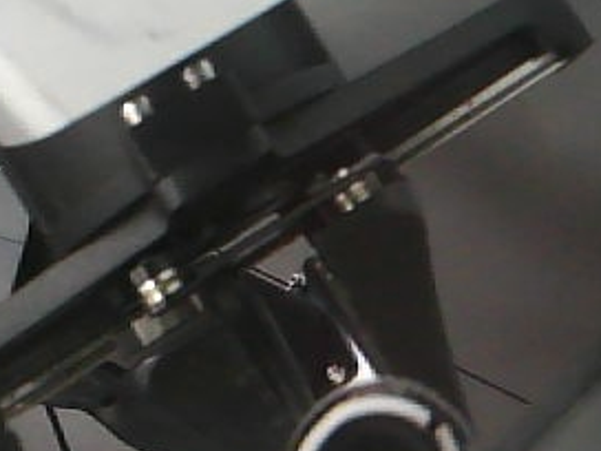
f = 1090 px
Roughly how far is the spot at x=389, y=3 from the spot at x=538, y=253 in the actual scene? (in m)
0.379 m.
Out of the spot at x=473, y=85 and the spot at x=531, y=447, which is closer in?
The spot at x=473, y=85.
Need depth of the spot at x=538, y=253 from the camera. (in m)
1.167 m.
Under 0.4 m from the camera, the spot at x=317, y=352? (Y/N)
Y.
Which is closest to the camera between the spot at x=429, y=332 and the spot at x=389, y=3?
The spot at x=429, y=332.
